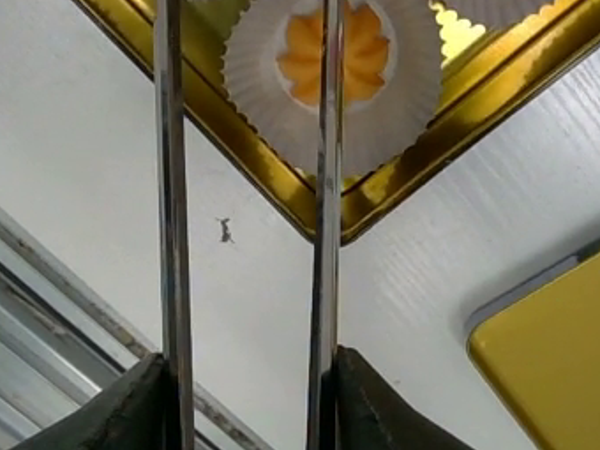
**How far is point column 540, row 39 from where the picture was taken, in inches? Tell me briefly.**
Approximately 10.7 inches.

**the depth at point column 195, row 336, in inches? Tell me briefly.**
Approximately 13.5 inches.

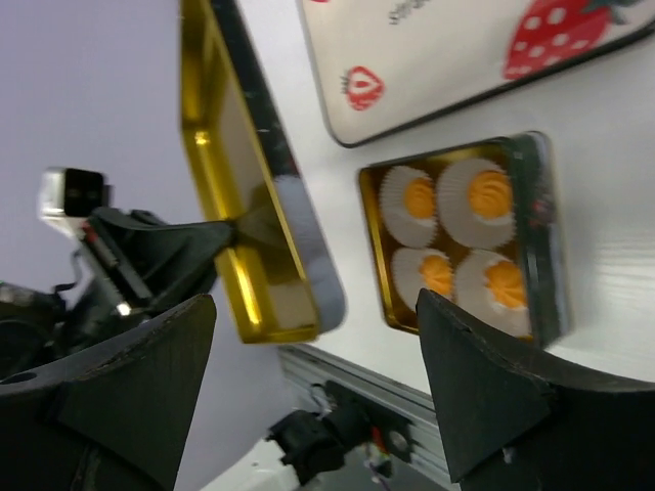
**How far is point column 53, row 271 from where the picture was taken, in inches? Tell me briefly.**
Approximately 25.5 inches.

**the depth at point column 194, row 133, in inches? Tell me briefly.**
Approximately 12.6 inches.

